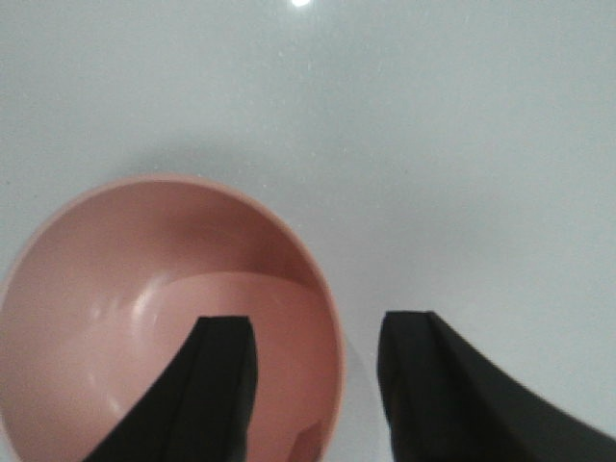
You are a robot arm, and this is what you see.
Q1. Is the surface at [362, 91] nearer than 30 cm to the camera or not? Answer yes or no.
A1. yes

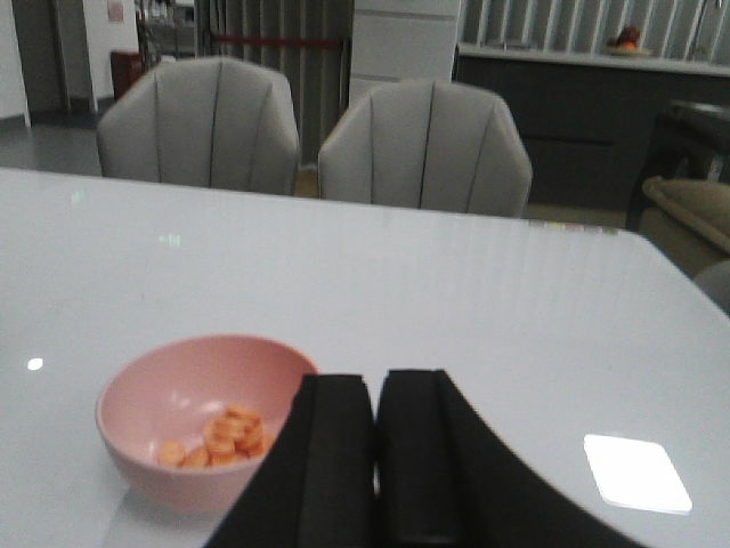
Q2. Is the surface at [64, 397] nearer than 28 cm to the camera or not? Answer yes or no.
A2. no

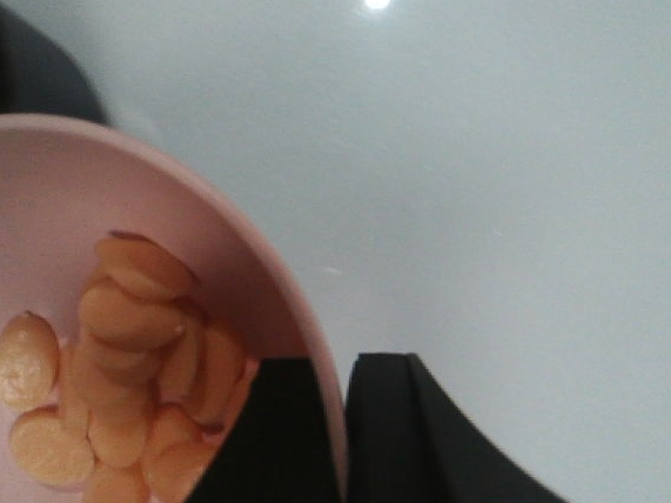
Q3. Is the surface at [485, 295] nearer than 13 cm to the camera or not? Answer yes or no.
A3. no

